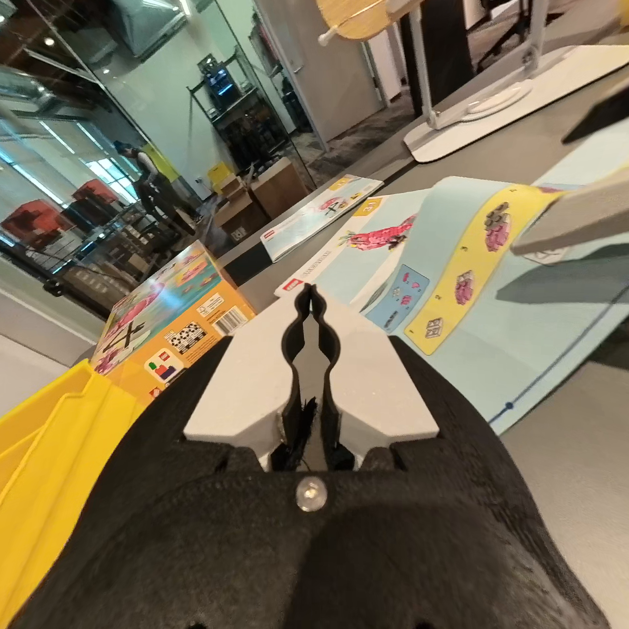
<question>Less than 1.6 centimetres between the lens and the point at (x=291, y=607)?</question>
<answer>No</answer>
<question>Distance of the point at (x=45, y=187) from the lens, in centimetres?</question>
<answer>400.1</answer>
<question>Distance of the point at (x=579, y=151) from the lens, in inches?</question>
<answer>8.9</answer>
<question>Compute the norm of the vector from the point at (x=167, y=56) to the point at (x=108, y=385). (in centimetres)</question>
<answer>662.4</answer>
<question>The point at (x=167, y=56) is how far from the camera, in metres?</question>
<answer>4.508</answer>
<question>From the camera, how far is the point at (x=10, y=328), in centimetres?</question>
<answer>244.2</answer>
